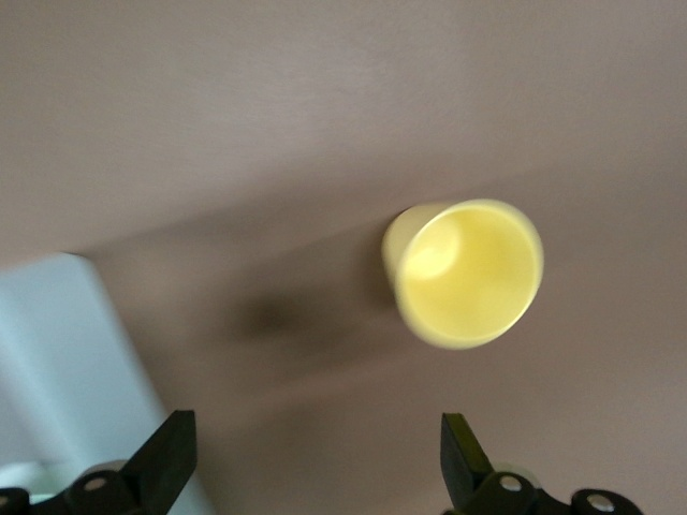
**Question:** left or right for the cup
**Answer:** Confirmed: right.

**Question:** What depth would a depth sensor at the camera report for the cup? No need to be exact.
**Answer:** Maybe 11 inches.

